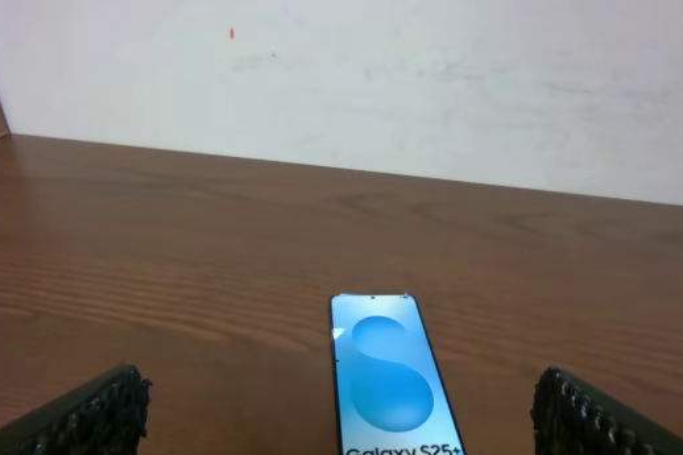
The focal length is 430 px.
My fingers vs the phone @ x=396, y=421: how far apart, left to right, in cm?

Right 3.3cm.

Along the gripper's forward direction, how far do the fingertips have left to the phone, in cm?

~12.1cm.

In the camera on the hand, the phone is how much up or down from the gripper center line, in cm?

Down 15.1cm.

